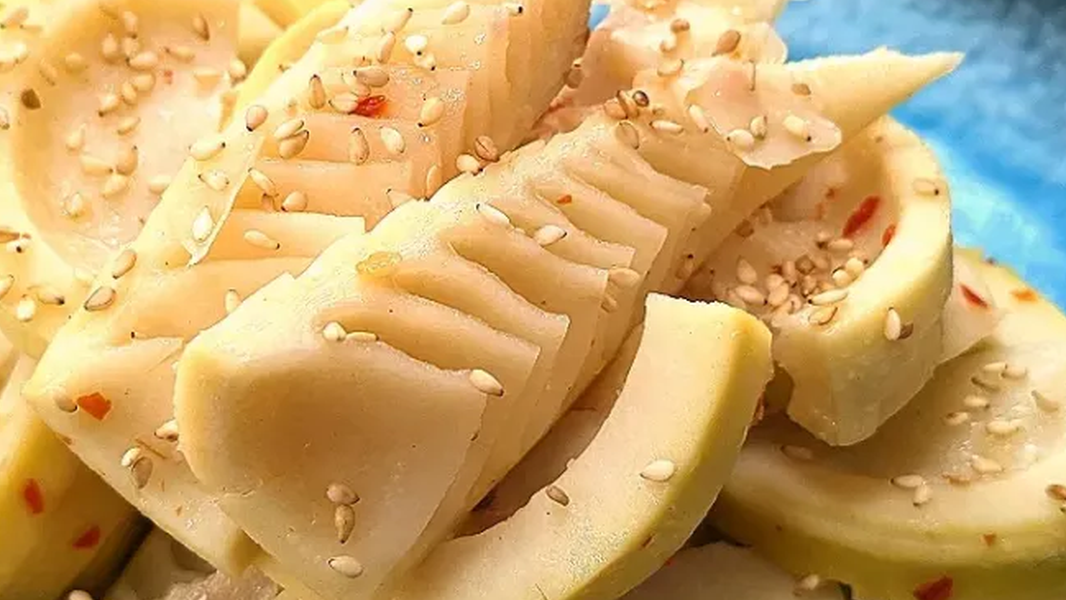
Give the 3D distance separating the point at (465, 352) and the pale yellow vegetable slice near (404, 350).
Answer:
0.7 cm
What's the distance from my viewpoint to the pale yellow vegetable slice near (404, 350)?
Answer:
24.1 cm
How far off is the point at (130, 385) from whoever took this picture?
Answer:
25.3 cm
How far away from the viewer does the point at (695, 152) sit?
Answer:
26.8 cm
What is the Euclidean distance between the point at (869, 538) and the point at (695, 152)?
Answer:
5.1 cm
How far away from the viewer does the point at (465, 352) sit?
Answer:
24.4 cm
From where this photo was taken, how far away is the point at (869, 538)?
Answer:
26.5 cm
